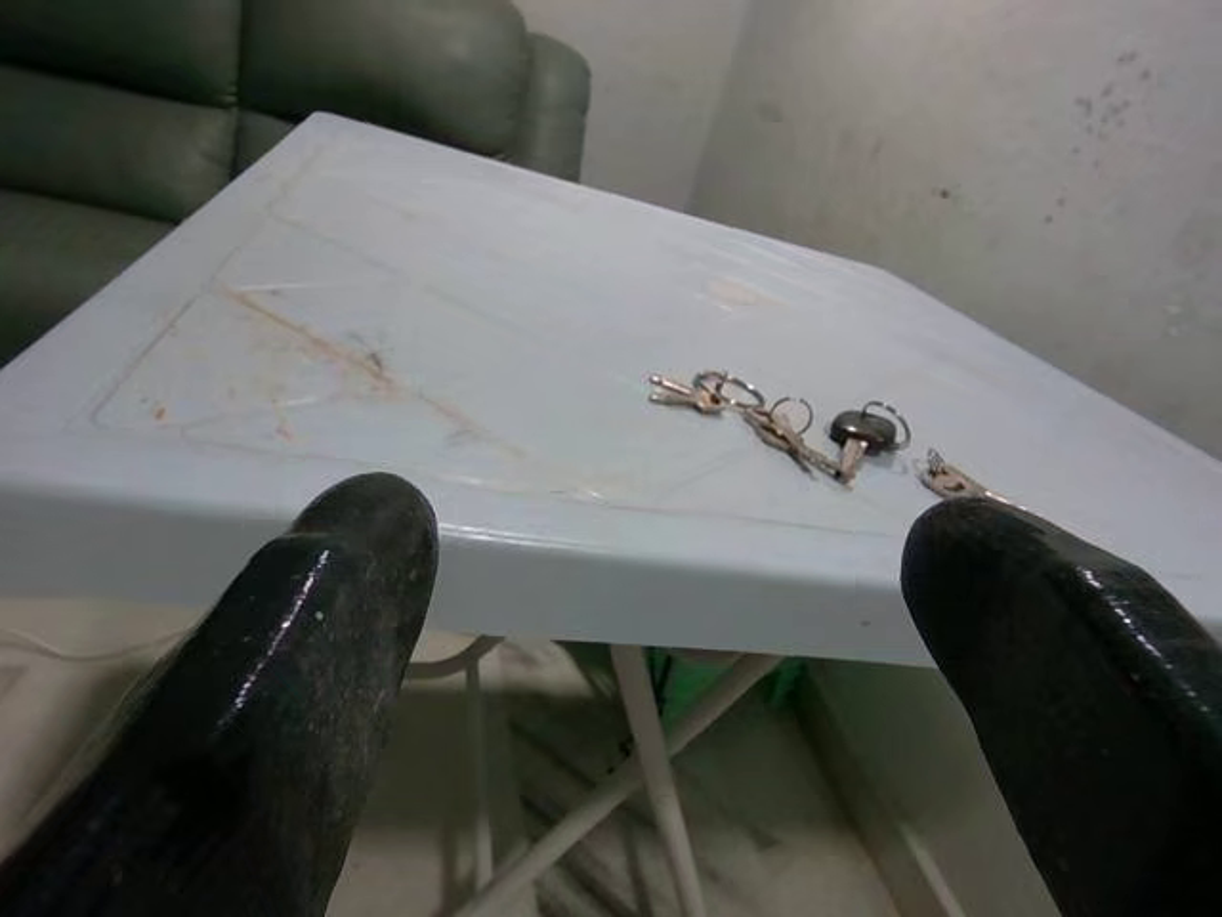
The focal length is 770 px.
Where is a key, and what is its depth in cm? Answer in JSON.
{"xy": [863, 434], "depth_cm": 40.7}
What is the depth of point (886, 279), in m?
0.938
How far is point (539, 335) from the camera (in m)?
0.430
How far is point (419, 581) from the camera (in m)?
0.092
